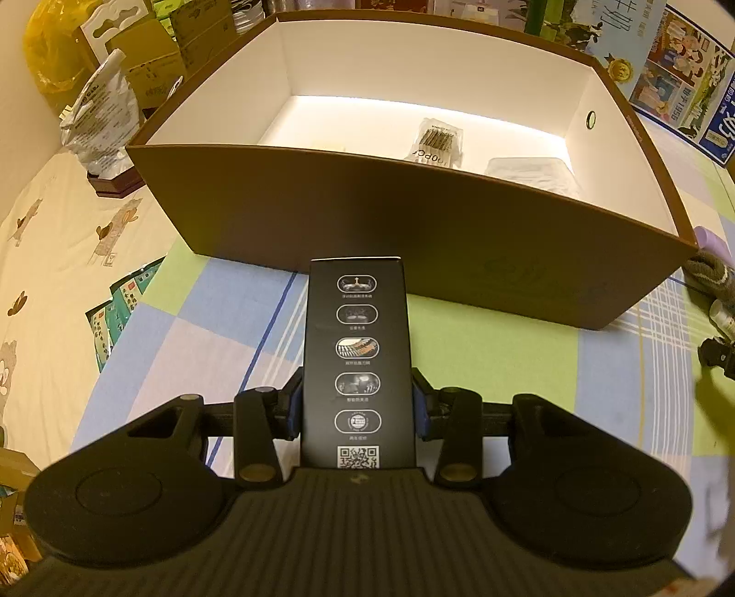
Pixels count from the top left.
[request] Give a pixel on a black carton, and its distance along the optical axis in inches.
[reply] (357, 358), 5 in
[request] Where in the image do you see a brown box, and how far from the camera (in inches)?
[reply] (413, 239), 7 in
